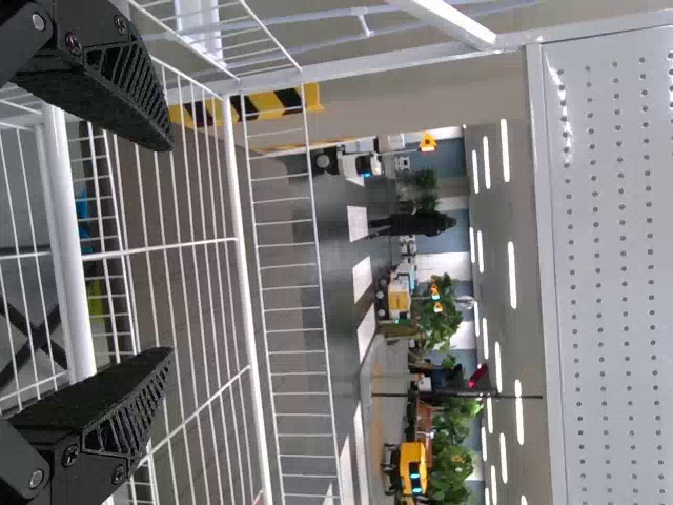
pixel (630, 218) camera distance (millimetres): 422
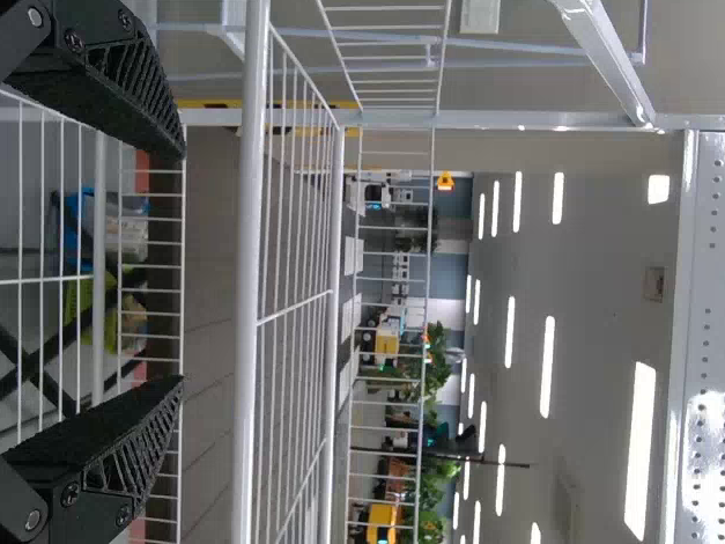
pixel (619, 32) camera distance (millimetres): 1346
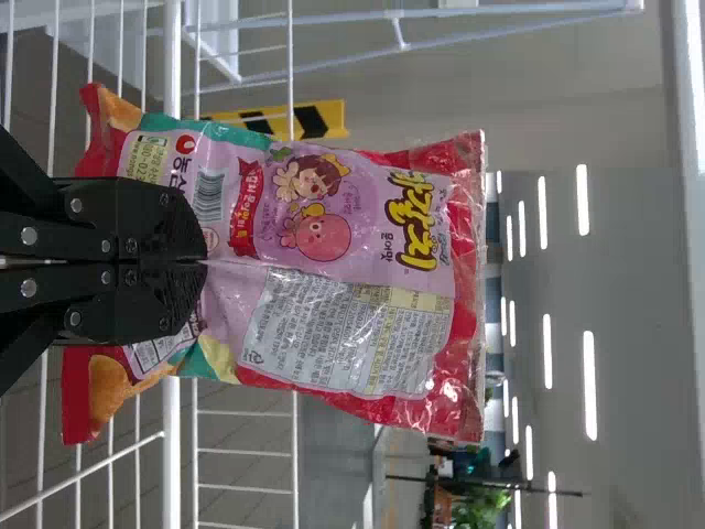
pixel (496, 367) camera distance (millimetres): 11367
